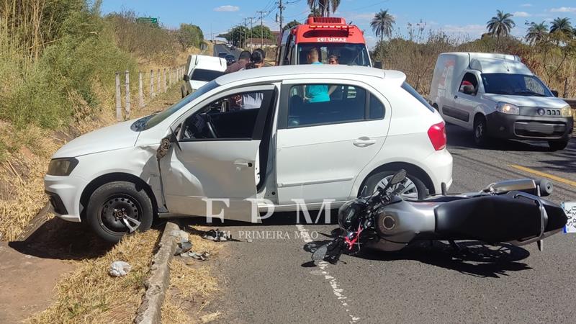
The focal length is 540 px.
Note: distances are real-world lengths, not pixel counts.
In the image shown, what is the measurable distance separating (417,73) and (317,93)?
23919mm

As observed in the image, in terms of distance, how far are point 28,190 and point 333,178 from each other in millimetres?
4468

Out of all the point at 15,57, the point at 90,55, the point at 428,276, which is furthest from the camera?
the point at 90,55

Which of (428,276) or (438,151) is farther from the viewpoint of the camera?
(438,151)

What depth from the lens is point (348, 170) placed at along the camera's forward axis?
5.85m

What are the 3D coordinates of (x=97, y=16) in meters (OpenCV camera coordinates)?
(-5.31, -4.06, 15.08)

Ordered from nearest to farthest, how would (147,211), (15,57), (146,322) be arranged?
(146,322)
(147,211)
(15,57)

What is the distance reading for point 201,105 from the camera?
5766mm

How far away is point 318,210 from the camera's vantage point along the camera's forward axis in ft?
21.6

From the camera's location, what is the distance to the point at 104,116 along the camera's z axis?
13.9m

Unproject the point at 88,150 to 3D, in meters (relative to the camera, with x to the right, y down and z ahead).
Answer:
(-2.08, -0.12, 5.64)

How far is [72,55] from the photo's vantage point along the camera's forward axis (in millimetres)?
12133

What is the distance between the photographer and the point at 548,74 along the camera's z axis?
23.7 meters

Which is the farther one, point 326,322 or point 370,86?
point 370,86

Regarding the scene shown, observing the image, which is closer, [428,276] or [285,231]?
[428,276]

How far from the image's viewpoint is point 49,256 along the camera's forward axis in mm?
6191

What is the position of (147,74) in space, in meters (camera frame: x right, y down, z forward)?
(-7.02, -4.36, 26.98)

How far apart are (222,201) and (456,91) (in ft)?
31.5

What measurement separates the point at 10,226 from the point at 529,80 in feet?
37.2

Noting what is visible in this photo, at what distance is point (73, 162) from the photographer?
5598 mm

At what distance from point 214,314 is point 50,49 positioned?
8665 millimetres

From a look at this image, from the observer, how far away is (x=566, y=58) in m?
23.6

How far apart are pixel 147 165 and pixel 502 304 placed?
3612 millimetres
